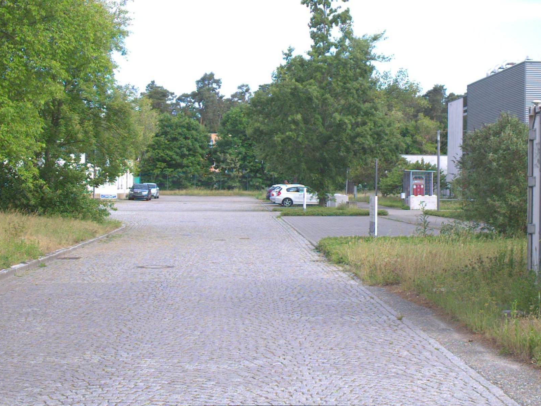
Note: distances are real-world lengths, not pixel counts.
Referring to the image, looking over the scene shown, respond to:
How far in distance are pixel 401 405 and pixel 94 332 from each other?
5.16m

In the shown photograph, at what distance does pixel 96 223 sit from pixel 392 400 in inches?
1161

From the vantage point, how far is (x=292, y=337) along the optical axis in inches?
478

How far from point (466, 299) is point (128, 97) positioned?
23.6 meters

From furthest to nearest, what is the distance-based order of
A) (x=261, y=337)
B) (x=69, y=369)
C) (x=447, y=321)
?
1. (x=447, y=321)
2. (x=261, y=337)
3. (x=69, y=369)

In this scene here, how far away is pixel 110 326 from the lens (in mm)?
13154

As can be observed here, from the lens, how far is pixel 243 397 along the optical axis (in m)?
8.59

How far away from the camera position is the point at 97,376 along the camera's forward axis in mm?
9734

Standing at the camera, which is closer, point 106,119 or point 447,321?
point 447,321

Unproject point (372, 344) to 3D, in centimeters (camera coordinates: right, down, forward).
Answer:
(102, 141, 1157)

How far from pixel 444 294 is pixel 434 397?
6237 mm

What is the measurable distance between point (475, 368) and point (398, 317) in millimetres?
3915

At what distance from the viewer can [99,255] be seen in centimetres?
2759

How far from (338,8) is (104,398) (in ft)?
197

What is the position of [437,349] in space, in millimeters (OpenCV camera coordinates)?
(1625, 1415, 11266)

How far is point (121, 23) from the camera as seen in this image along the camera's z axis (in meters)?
37.7

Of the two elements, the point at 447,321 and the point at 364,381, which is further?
the point at 447,321

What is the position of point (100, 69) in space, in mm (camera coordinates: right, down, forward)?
(-4611, -3598, 31382)

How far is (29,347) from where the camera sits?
11437 mm

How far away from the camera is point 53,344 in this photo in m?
11.6

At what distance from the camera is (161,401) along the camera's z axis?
27.8ft

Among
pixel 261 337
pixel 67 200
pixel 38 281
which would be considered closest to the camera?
pixel 261 337

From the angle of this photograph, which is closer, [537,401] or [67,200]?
[537,401]
